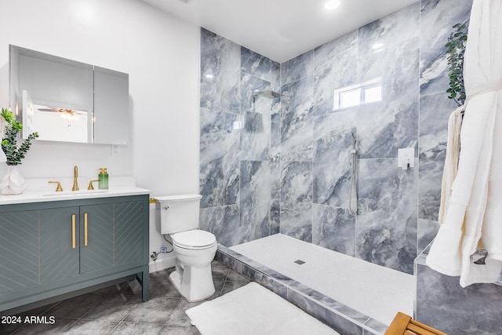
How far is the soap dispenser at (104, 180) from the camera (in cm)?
189.7
